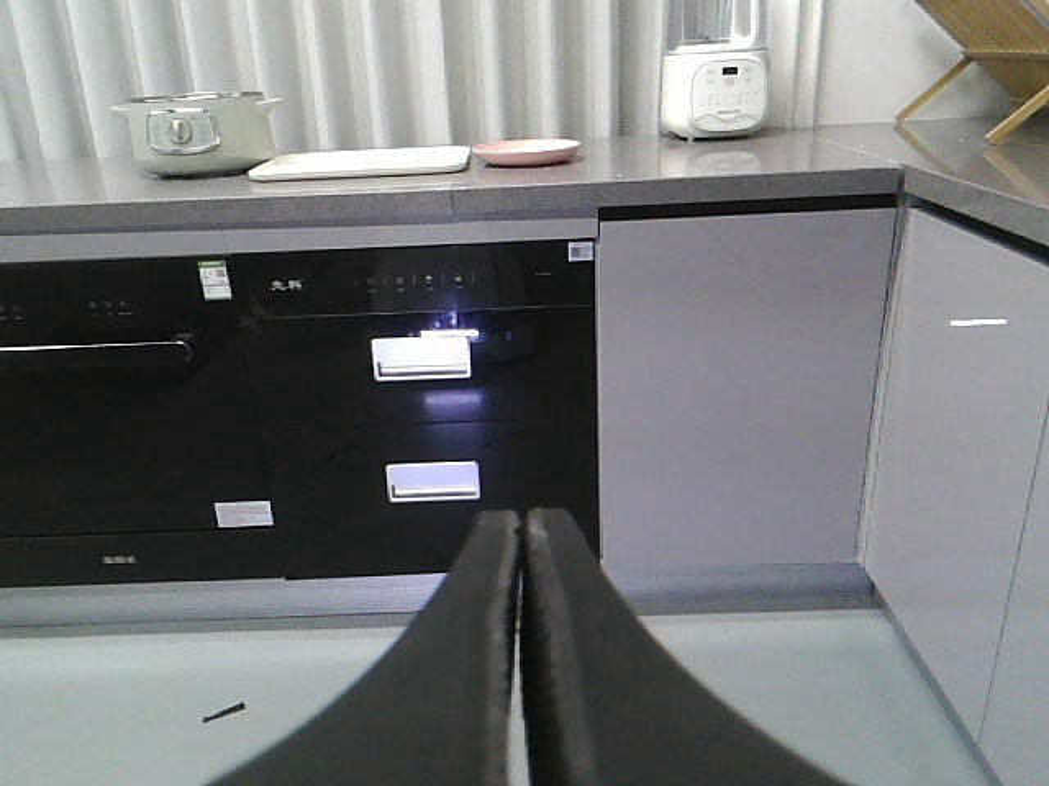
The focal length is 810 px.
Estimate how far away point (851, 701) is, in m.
1.315
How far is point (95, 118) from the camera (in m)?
1.837
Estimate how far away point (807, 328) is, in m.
1.323
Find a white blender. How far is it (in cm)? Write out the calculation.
Position in the image: (715, 49)
Edges: (663, 69), (767, 69)
Apparent size = 767 - 663 = 104 px
Actual size ≈ 20.2 cm
Depth = focal length * actual size / apparent size = 810 * 20.2 / 104 = 157.3 cm
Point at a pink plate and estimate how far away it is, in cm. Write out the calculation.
Position in the image: (536, 151)
Edges: (476, 153), (576, 153)
Apparent size = 576 - 476 = 100 px
Actual size ≈ 17.7 cm
Depth = focal length * actual size / apparent size = 810 * 17.7 / 100 = 143.4 cm
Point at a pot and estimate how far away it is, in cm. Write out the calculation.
Position in the image: (190, 131)
Edges: (194, 94), (199, 174)
Apparent size = sqrt((199 - 194)^2 + (174 - 94)^2) = 80 px
Actual size ≈ 13.3 cm
Depth = focal length * actual size / apparent size = 810 * 13.3 / 80 = 134.7 cm
